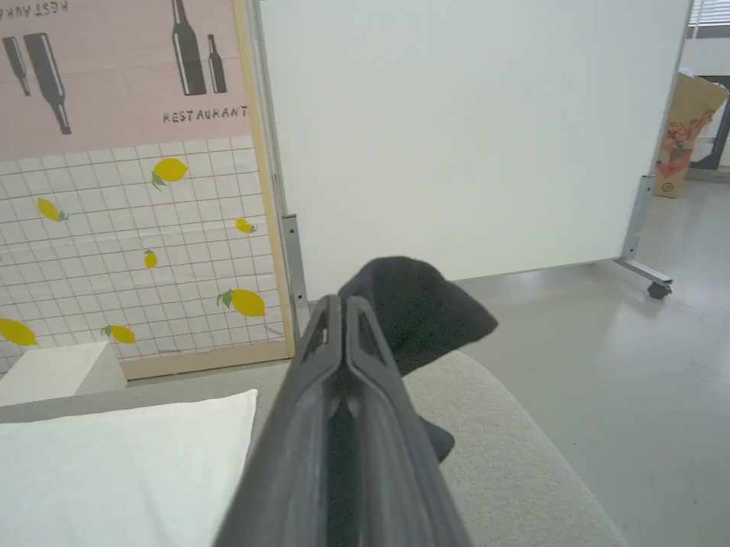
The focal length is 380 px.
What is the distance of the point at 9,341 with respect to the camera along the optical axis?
86.5 cm

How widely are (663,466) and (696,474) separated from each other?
2.14 inches

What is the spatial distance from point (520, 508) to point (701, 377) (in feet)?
2.980

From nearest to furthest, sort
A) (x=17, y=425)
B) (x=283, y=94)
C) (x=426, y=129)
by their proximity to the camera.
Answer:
(x=17, y=425) < (x=283, y=94) < (x=426, y=129)

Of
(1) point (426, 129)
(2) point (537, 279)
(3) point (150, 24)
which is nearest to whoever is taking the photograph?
(3) point (150, 24)

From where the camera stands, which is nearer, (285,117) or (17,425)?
(17,425)

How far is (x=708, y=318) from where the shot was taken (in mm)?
1152

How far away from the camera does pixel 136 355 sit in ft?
3.148

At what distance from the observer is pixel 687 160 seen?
2.050 m

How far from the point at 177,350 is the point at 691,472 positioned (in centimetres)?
116.6

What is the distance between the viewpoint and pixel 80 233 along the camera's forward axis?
78.9cm

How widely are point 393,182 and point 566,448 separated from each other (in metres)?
0.749

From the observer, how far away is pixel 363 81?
0.938 meters

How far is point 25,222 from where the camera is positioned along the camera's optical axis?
752 mm

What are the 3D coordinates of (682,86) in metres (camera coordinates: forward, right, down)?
(1.917, 1.563, -0.925)

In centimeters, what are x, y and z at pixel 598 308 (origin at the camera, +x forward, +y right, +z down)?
(124.1, 73.3, 11.0)

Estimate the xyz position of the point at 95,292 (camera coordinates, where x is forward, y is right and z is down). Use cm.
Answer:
(85.9, -66.5, 4.9)

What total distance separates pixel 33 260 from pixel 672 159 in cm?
274.9

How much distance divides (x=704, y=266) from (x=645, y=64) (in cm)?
79.6

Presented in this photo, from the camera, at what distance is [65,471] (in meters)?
0.345

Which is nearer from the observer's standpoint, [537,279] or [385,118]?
[385,118]

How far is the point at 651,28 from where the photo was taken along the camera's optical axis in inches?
40.88

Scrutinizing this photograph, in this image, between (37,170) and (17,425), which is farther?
(37,170)
